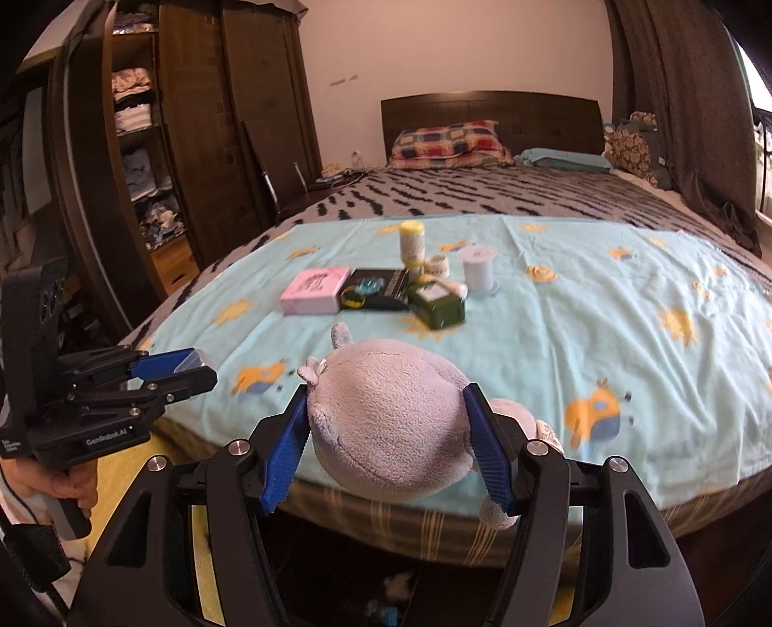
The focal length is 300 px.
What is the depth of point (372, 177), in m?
1.407
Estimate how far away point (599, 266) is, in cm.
32.7
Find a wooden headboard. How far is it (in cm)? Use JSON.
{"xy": [531, 120], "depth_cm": 136.6}
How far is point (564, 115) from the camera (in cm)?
126.9
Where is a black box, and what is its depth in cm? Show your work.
Pixel: (368, 288)
Edge pixels: (341, 288), (406, 290)
Span in the image = √((406 − 341)² + (290 − 288)²) = 65 px
Actual span ≈ 7.5 cm
Distance = focal length × actual span / span in the image = 300 × 7.5 / 65 = 34.6 cm
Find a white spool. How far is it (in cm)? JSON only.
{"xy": [475, 257], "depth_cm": 31.3}
